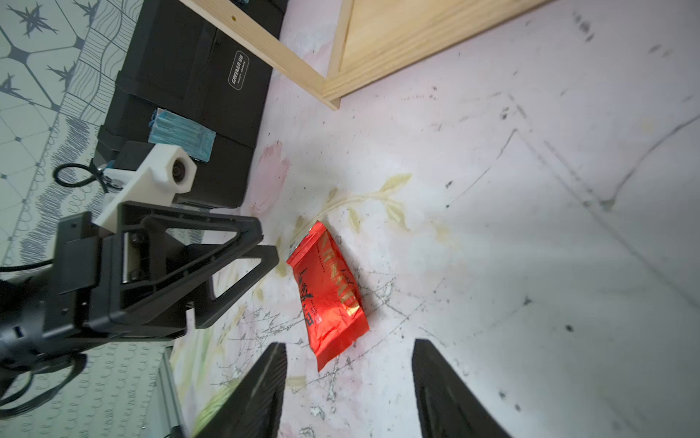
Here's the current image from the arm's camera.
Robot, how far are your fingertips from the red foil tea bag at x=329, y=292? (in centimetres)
9.2 centimetres
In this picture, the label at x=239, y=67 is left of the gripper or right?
left
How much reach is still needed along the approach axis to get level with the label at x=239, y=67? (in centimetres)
38.6 centimetres
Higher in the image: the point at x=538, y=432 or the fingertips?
the fingertips
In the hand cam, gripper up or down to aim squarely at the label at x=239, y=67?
up
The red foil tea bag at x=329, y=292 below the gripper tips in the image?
no
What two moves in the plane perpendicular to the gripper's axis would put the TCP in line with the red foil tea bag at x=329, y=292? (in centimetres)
left: 1.4 centimetres and down: 4.5 centimetres
